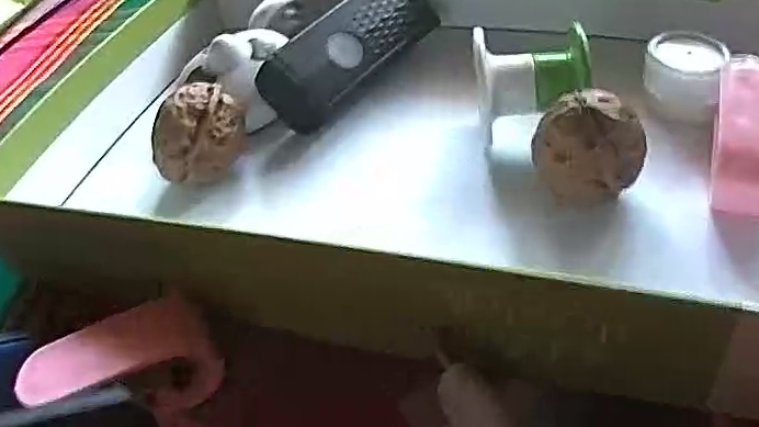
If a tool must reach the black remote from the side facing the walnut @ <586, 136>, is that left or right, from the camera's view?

right

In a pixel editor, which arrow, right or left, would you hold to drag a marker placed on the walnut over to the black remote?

left

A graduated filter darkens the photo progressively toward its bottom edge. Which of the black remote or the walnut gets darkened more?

the walnut

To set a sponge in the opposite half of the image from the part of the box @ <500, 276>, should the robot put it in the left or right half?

left

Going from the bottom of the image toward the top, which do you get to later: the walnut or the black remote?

the black remote

